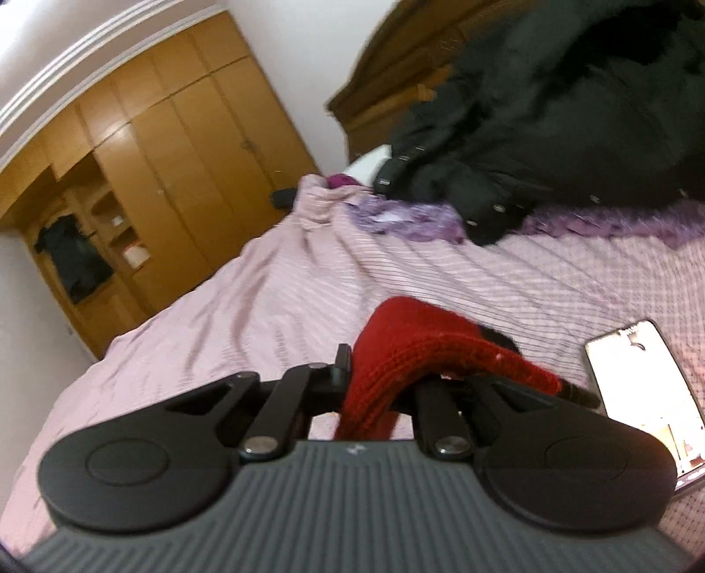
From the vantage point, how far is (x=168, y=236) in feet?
7.901

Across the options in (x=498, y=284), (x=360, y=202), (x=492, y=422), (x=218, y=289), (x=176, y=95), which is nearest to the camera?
(x=492, y=422)

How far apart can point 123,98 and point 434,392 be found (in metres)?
3.173

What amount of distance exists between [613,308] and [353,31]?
1.620 metres

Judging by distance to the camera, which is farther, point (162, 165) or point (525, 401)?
point (162, 165)

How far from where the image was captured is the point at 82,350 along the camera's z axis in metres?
2.596

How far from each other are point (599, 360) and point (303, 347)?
0.361 metres

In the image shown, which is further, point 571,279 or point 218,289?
point 218,289

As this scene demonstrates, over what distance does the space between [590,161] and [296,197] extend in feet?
8.489

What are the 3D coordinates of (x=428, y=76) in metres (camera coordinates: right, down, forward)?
(0.262, -0.710, 1.022)

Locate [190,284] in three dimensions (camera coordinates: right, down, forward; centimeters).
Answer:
(-140.8, 10.5, 254.4)

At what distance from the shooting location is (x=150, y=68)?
6.651 ft

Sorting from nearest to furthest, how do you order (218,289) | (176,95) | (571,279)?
1. (571,279)
2. (218,289)
3. (176,95)

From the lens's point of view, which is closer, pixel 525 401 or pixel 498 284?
pixel 525 401

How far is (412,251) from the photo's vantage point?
507 millimetres

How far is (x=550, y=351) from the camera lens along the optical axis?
0.796 ft

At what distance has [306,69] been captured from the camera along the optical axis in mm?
1899

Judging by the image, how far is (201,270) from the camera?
100.69 inches

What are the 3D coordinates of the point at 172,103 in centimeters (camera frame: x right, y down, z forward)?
(-156.1, -143.2, 219.4)

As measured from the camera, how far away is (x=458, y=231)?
488 millimetres

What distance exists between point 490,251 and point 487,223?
4.8 centimetres

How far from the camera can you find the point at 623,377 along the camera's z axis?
0.574 ft

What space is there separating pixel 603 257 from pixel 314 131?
248.3 centimetres
